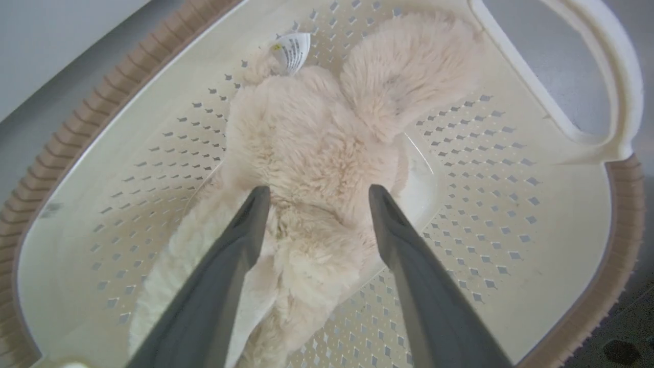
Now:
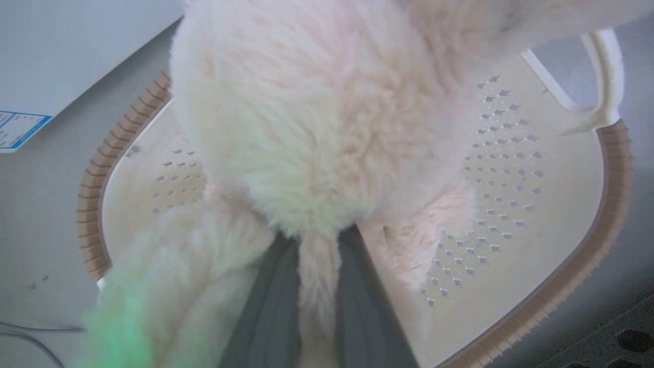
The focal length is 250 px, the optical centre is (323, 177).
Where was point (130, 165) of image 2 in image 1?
[50, 224]
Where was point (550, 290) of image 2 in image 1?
[556, 346]
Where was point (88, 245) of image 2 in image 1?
[2, 339]
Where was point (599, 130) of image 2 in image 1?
[607, 164]
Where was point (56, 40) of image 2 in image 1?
out of view
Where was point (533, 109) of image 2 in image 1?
[530, 133]
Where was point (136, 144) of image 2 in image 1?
[52, 201]
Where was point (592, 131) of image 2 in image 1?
[600, 165]
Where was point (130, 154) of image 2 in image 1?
[47, 214]
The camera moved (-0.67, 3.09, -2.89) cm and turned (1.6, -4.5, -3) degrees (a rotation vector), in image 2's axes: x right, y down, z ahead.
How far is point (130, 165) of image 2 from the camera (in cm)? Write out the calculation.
In image 1: (50, 224)
Lens distortion: too large to triangulate
Depth ≈ 16.7 cm
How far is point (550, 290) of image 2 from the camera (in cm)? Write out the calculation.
In image 1: (556, 346)
Lens distortion: too large to triangulate
Depth ≈ 13.6 cm
